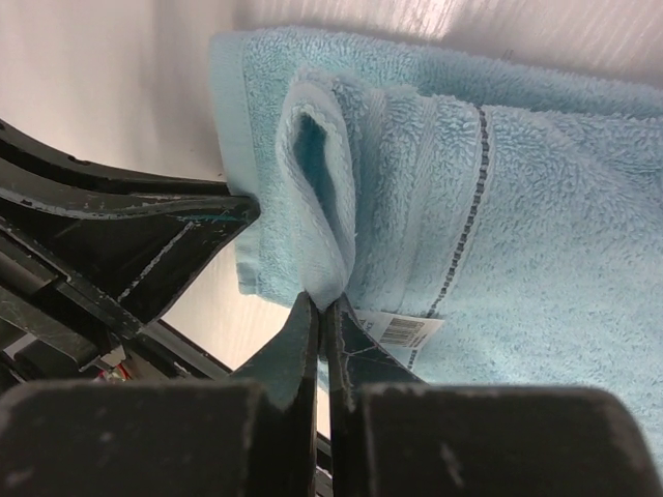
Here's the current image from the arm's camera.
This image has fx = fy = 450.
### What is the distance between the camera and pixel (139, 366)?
16.0 inches.

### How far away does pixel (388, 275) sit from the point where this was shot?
6.3 inches.

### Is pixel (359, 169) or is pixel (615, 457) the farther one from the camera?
Pixel (359, 169).

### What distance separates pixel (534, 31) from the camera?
5.6 inches.

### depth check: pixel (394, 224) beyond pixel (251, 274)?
No.

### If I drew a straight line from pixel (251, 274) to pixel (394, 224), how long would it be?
5.0 inches.

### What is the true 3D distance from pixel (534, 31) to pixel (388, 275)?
3.6 inches.

